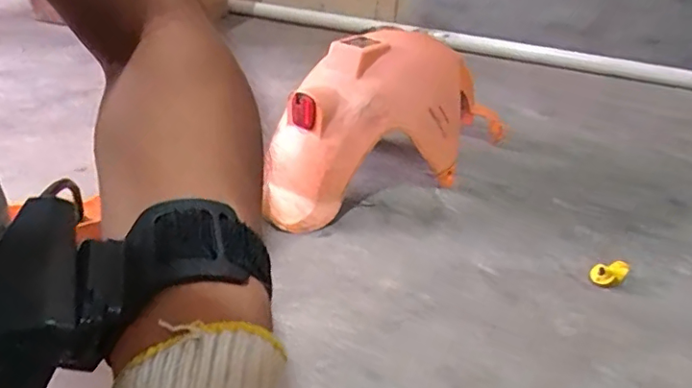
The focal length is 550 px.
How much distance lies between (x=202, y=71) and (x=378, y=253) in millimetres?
404

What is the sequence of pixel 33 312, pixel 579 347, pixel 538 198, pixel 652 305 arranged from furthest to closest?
pixel 538 198 > pixel 652 305 > pixel 579 347 > pixel 33 312

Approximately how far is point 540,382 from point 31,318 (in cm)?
43.2

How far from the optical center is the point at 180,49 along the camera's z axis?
25.4cm

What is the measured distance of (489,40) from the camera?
1236mm

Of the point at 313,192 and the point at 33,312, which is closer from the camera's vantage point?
the point at 33,312

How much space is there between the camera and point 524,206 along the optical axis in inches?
28.58

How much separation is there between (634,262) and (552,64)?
707mm

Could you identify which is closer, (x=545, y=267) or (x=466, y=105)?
(x=545, y=267)

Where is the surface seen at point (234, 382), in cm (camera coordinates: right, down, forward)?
(-3.0, 5.0, 14.5)

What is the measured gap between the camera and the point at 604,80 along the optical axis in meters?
1.192

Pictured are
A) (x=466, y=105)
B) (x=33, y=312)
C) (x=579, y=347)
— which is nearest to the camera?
(x=33, y=312)

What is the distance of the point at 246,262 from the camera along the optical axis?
7.23 inches

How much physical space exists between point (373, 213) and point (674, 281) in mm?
349

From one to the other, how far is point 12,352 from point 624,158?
0.900 metres

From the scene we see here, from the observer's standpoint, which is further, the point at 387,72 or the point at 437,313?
the point at 387,72

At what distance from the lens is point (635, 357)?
0.504 metres

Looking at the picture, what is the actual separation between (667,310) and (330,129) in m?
0.411

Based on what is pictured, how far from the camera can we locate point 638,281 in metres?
0.602

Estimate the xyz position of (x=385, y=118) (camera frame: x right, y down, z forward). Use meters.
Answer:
(0.047, -0.089, 0.644)

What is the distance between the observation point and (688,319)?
0.557 meters

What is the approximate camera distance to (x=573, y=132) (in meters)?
0.947

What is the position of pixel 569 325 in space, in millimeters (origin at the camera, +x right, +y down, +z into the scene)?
(220, 129, 536)
